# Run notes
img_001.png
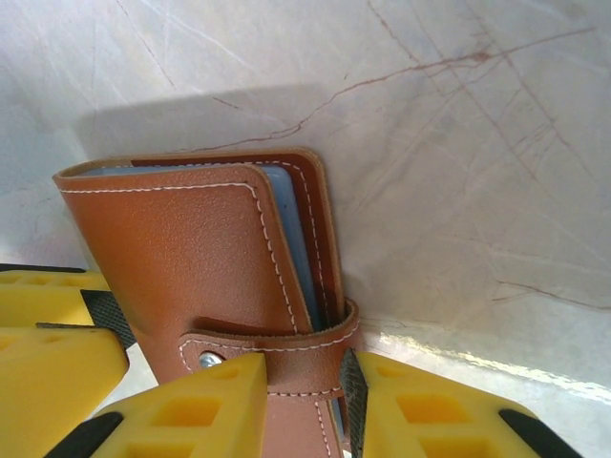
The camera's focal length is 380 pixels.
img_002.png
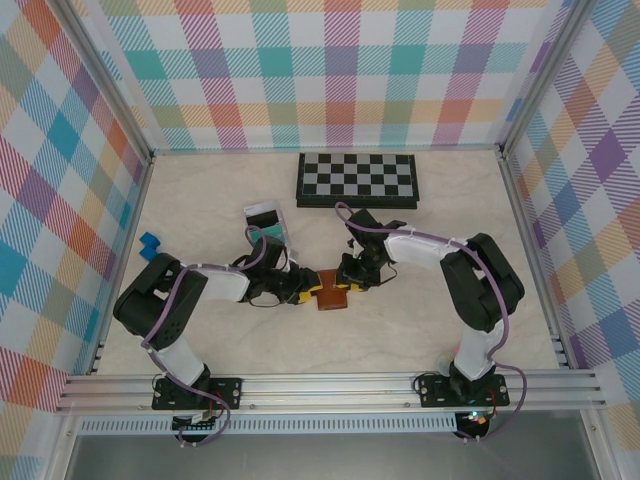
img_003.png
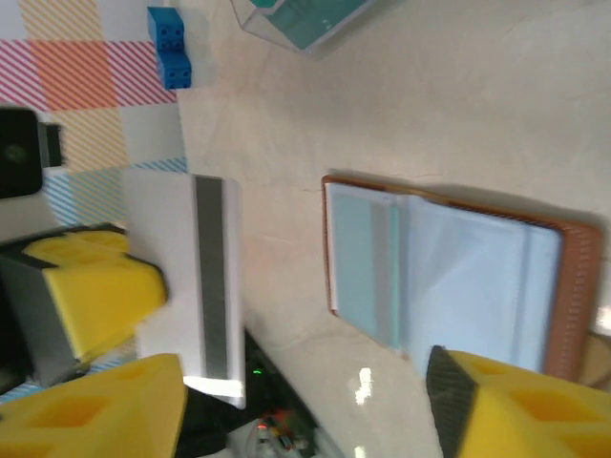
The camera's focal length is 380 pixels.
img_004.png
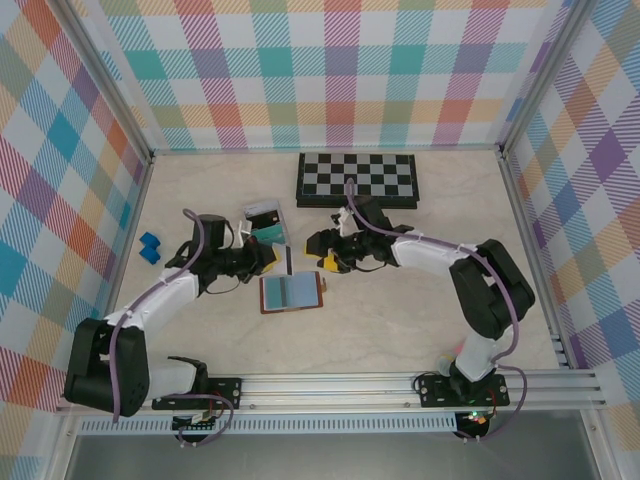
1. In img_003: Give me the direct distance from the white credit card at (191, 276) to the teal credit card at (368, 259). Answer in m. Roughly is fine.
0.11m
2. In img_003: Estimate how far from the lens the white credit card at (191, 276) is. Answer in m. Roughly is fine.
0.14m
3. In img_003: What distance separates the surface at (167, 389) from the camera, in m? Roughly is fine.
0.08m
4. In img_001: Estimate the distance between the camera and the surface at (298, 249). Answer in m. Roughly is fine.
0.08m
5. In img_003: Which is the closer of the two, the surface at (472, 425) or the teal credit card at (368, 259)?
the surface at (472, 425)
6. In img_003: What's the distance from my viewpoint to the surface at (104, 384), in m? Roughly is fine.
0.07m
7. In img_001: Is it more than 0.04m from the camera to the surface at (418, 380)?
yes
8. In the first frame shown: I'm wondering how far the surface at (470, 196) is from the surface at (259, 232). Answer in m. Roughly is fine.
0.04m
